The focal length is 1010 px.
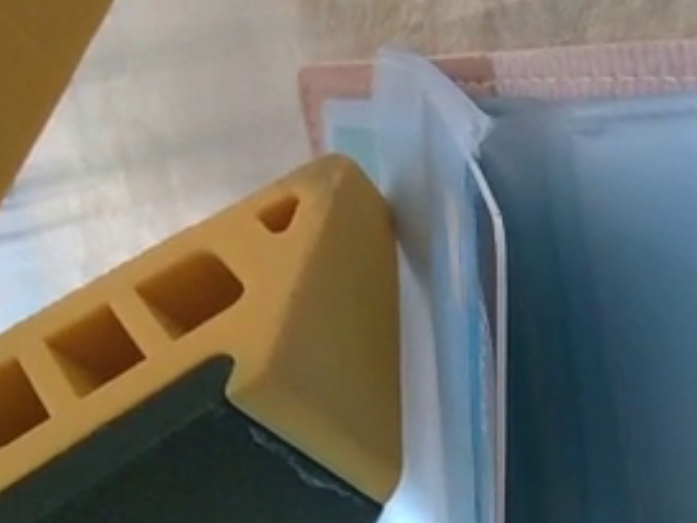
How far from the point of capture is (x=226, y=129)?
0.218m

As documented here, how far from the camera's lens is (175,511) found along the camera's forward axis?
10.6 cm

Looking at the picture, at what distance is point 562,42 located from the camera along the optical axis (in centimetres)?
10.1

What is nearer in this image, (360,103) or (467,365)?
(467,365)

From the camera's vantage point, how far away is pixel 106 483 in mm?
99

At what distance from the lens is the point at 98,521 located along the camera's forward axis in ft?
0.331

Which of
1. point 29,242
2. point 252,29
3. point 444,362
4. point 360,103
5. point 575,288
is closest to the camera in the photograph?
point 575,288

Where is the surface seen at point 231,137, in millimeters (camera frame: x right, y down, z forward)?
(-24, -26, 216)

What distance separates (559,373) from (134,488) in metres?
0.044

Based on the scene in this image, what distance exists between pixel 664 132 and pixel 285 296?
46 millimetres

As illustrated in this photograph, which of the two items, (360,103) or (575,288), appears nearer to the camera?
(575,288)

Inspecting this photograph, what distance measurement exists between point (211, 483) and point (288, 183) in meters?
0.038

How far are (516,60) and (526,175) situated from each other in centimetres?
1.4

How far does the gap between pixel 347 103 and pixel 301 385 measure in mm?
54

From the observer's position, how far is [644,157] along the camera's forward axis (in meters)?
0.088

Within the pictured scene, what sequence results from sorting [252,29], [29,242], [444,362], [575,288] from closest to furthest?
[575,288]
[444,362]
[252,29]
[29,242]

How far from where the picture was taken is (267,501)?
0.113 metres

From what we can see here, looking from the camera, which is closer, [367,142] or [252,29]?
[367,142]

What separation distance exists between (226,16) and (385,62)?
0.072 metres

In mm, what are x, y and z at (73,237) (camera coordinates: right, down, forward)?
(-124, -11, 486)

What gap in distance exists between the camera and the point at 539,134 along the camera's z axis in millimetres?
102

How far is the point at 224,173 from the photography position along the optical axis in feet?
0.751

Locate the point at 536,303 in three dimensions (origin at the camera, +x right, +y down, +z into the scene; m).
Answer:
(0.020, 0.004, 0.105)
